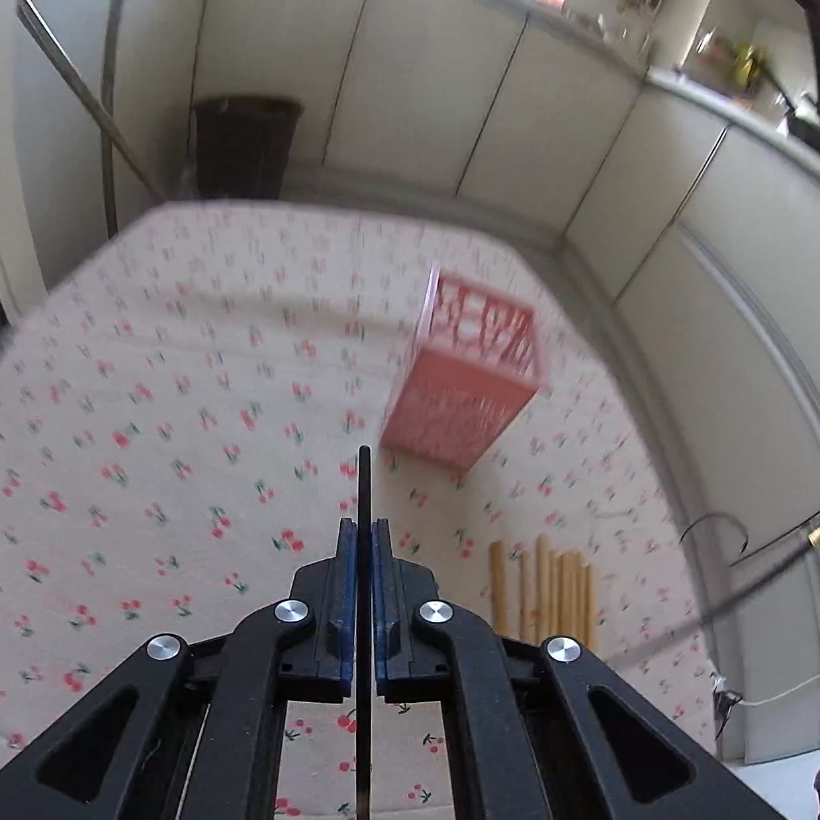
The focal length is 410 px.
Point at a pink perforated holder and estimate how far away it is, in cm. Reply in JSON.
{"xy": [474, 365], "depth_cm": 21.4}
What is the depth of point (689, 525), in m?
0.65
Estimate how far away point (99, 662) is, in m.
0.16
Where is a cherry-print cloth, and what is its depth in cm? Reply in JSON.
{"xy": [151, 458], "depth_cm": 23.2}
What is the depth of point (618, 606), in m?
0.25
